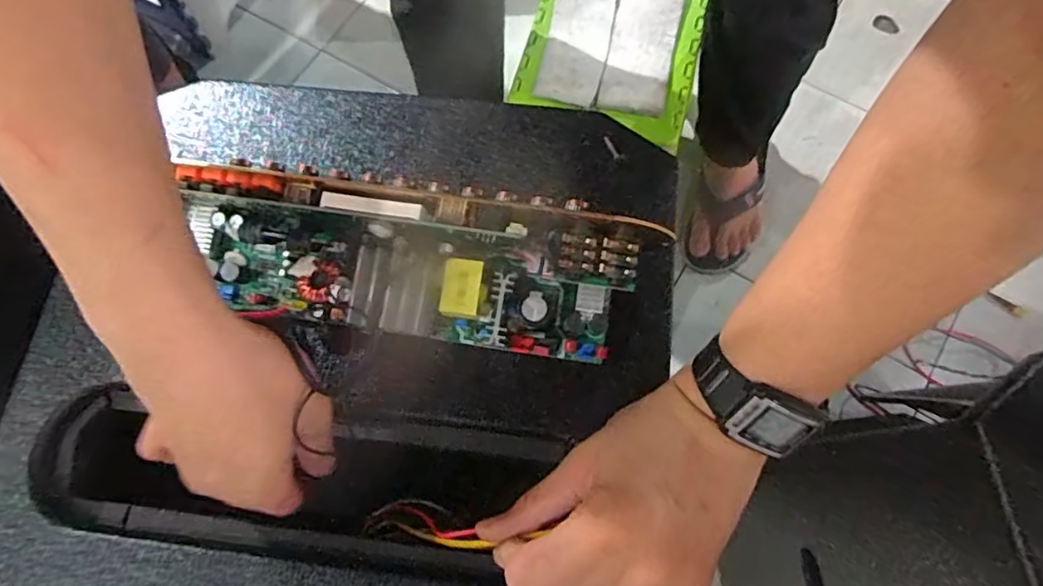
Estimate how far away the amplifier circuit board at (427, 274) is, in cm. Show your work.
Endpoints: (174, 170), (676, 236)
Real span ~ 26.5 cm
Apparent span = sqrt((676 - 174)**2 + (236 - 170)**2) = 506 px
Focal length ~ 590 px
Distance = focal length * real span / apparent span = 590 * 26.5 / 506 = 30.9 cm
